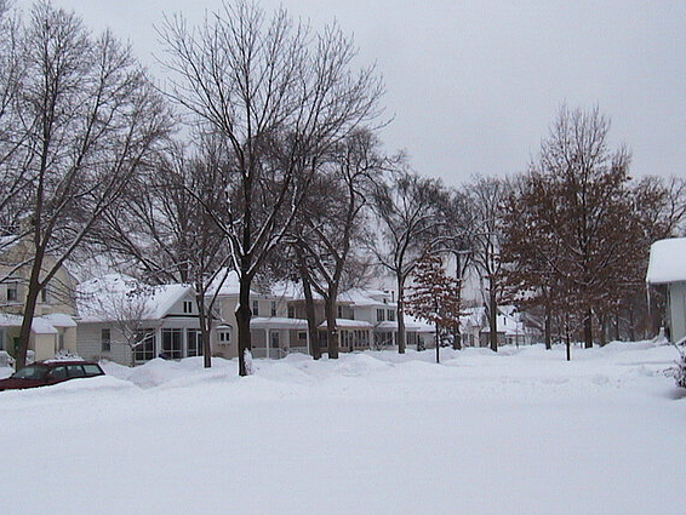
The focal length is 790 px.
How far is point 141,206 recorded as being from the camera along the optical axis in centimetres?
3630

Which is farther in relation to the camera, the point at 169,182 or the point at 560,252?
the point at 560,252

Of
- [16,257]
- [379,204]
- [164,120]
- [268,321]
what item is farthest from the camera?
[268,321]

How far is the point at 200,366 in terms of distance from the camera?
36.6 meters

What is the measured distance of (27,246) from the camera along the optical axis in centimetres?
3715

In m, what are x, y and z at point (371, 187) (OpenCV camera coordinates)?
(1.59, -3.90, 43.73)

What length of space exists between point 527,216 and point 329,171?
453 inches

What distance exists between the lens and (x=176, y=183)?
28698mm

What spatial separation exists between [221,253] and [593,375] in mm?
23332

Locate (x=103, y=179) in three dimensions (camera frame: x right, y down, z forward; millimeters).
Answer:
(-9089, -2939, 30386)

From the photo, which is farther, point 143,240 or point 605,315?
point 605,315

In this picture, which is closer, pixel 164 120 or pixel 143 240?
pixel 164 120

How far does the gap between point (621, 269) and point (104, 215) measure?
83.6ft

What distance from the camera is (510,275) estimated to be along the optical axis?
4299 centimetres

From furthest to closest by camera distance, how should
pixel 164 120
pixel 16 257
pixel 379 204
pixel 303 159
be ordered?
pixel 379 204, pixel 16 257, pixel 164 120, pixel 303 159

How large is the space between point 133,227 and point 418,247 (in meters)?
21.3

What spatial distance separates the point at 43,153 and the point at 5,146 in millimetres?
1386

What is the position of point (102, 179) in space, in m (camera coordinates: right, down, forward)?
(-9.14, -2.94, 30.40)

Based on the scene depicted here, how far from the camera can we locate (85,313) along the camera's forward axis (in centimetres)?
5314

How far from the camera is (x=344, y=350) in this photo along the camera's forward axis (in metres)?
66.9

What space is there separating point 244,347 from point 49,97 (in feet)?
37.5

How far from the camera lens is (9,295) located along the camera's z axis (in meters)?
46.6

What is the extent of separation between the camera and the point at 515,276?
42197 mm
